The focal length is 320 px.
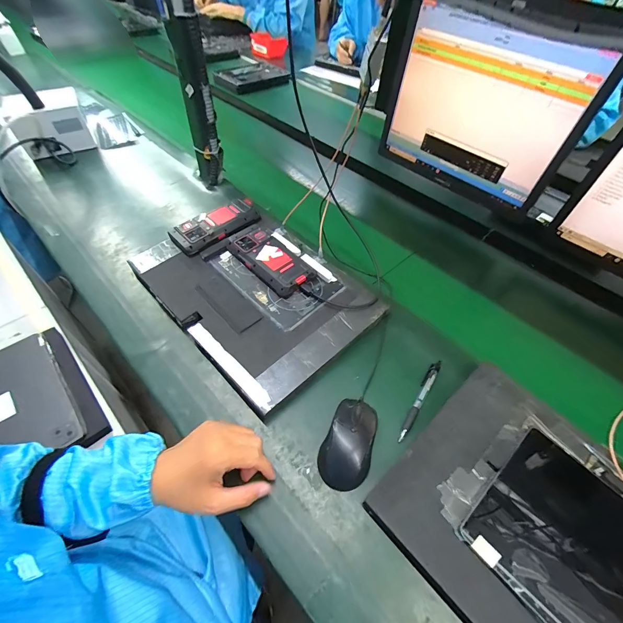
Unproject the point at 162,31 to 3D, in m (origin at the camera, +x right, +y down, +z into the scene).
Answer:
(-0.592, -1.117, 1.285)

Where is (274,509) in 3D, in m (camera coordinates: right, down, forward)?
(-0.043, 0.228, 0.370)

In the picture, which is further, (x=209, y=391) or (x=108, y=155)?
(x=108, y=155)

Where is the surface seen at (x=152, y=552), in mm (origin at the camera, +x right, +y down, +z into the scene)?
(-217, 328, 439)

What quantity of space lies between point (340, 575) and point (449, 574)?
0.367 feet

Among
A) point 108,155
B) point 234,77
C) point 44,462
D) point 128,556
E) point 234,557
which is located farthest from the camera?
point 234,77

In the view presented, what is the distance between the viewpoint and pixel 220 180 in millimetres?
742

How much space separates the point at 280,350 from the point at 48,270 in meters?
1.164

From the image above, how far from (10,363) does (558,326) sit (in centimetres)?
105.9

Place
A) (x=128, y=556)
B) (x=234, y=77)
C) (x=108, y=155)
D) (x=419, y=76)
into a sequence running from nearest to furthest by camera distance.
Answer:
(x=128, y=556) → (x=419, y=76) → (x=108, y=155) → (x=234, y=77)

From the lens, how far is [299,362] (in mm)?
459

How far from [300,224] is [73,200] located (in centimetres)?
52.0

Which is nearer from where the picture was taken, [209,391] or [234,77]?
[209,391]

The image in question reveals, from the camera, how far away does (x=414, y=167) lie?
0.737 metres

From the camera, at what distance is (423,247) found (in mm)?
790

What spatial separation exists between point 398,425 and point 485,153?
21.32 inches

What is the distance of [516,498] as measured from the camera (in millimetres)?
704

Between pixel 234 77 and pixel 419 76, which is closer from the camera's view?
pixel 419 76

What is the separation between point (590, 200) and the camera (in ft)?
1.771

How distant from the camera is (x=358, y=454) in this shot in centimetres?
39.9

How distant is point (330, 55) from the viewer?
126.0cm

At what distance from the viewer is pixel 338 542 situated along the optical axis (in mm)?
358

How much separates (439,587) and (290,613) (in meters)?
0.624
